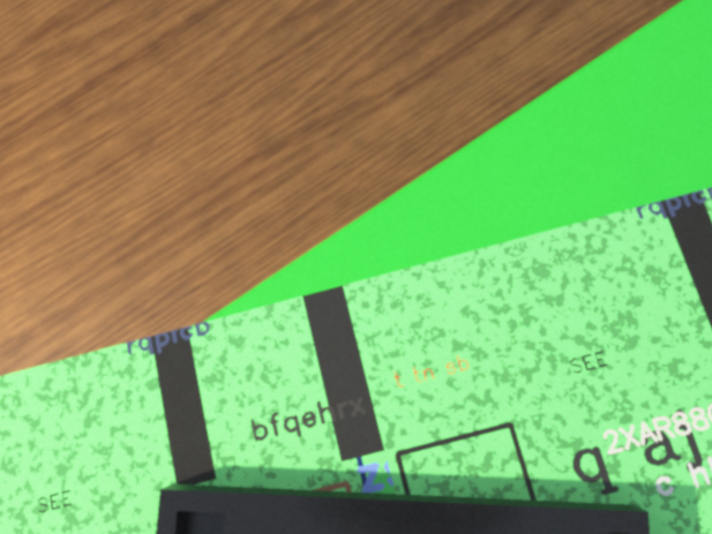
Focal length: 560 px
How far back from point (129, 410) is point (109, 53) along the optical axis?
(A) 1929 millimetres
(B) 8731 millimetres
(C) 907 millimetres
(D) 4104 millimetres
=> C
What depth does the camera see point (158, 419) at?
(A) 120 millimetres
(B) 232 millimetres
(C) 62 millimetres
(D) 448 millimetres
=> B
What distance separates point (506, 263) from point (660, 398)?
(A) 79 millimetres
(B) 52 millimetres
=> A
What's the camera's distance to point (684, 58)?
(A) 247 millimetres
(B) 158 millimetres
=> A
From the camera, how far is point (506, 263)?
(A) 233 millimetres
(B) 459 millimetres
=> A
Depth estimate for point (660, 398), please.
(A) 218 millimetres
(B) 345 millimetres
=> A
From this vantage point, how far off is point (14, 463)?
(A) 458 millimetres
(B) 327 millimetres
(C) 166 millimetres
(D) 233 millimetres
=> D
